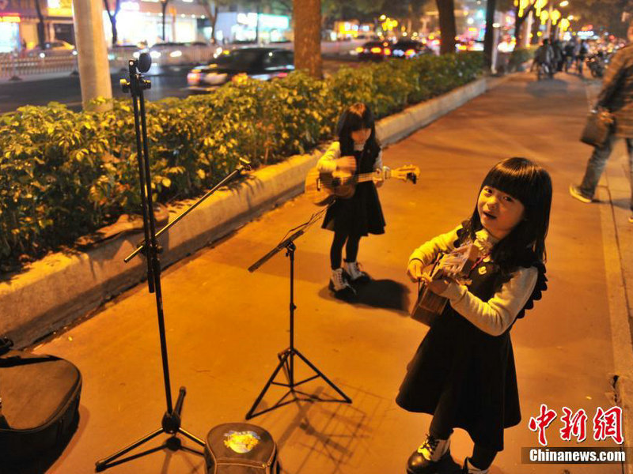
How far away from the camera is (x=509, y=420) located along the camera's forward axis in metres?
2.73

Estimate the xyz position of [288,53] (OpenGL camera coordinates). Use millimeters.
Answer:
(-738, 4822, -15018)

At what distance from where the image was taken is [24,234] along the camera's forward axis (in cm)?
410

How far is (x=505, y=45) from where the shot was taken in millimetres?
52015

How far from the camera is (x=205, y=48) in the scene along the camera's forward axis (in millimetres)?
32835

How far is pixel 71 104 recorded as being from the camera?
587 inches

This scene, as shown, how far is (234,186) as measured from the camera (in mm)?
6208

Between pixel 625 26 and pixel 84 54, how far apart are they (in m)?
77.0

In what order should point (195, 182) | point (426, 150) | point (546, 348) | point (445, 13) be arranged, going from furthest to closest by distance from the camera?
1. point (445, 13)
2. point (426, 150)
3. point (195, 182)
4. point (546, 348)

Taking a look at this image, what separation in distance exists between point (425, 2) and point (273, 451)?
188ft

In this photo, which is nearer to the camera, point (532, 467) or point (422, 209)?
point (532, 467)

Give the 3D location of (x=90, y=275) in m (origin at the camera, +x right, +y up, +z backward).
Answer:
(-1.71, -0.29, -4.31)

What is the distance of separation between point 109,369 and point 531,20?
6042 centimetres

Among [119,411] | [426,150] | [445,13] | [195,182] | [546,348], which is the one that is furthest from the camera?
[445,13]

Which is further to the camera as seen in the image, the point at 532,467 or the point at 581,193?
the point at 581,193

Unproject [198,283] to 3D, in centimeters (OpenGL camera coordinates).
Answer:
(-100, -40, -488)

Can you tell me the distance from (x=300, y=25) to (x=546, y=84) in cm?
1478

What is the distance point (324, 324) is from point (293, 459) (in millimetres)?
1402

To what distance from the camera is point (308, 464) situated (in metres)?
2.93

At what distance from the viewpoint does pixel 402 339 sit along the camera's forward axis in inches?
161

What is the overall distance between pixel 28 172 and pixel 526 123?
37.6ft

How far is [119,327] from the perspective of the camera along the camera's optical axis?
415 cm

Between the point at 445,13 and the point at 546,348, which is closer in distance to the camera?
the point at 546,348
